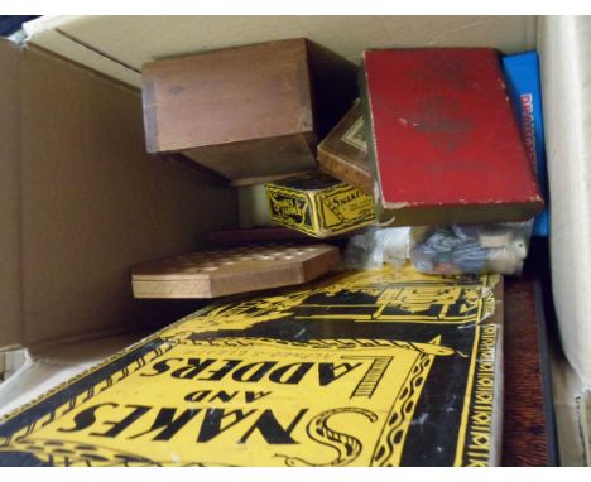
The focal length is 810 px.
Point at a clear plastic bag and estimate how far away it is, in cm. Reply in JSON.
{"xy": [471, 249], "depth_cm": 67.6}
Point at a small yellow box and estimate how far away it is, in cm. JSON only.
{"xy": [318, 205], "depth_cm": 70.9}
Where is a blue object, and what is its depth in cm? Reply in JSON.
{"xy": [531, 120], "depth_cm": 67.2}
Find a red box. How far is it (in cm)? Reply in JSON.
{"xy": [445, 138], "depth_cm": 61.7}
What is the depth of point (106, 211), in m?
0.68
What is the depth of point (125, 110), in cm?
71.6
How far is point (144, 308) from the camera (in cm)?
70.7
